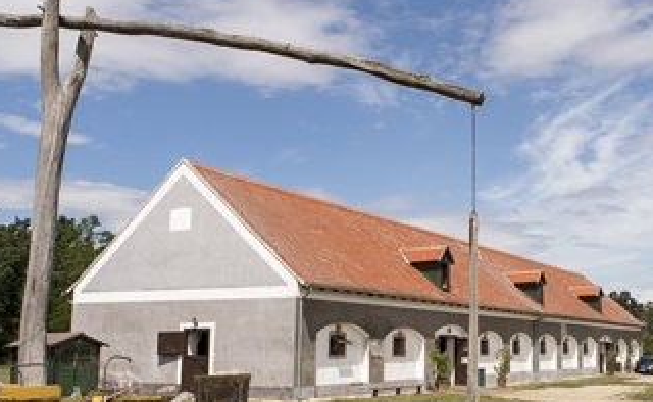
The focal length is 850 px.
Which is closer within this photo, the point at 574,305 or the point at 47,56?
the point at 47,56

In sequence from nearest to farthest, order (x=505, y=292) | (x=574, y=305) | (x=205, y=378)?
(x=205, y=378) < (x=505, y=292) < (x=574, y=305)

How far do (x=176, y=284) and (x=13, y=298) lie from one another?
43.2 metres

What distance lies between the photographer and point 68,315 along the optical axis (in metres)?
57.1

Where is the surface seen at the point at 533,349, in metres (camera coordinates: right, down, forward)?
(9.65, 6.98, 38.72)

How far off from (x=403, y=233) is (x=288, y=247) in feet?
38.0

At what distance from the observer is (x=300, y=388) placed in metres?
23.8

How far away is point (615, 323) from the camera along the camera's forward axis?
163 feet

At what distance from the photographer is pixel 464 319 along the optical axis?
1268 inches

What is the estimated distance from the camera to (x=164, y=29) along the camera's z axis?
929 centimetres

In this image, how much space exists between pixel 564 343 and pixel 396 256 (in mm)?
14483

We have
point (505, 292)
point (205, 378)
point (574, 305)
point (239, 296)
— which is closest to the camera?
point (205, 378)

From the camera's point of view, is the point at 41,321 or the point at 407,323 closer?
the point at 41,321

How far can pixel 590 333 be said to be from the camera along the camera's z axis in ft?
152

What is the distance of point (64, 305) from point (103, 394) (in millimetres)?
52450

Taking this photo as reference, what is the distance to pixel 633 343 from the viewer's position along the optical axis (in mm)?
53750

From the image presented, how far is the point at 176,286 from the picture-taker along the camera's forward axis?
26491mm

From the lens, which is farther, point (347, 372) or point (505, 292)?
point (505, 292)

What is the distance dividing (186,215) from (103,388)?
18.3 metres

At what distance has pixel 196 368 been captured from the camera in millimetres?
25400

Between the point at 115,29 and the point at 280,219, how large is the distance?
19.1 metres

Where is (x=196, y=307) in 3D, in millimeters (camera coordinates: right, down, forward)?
(-3809, 3180, 25981)

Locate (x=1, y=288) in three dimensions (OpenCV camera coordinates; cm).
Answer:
(-2299, 632, 6406)
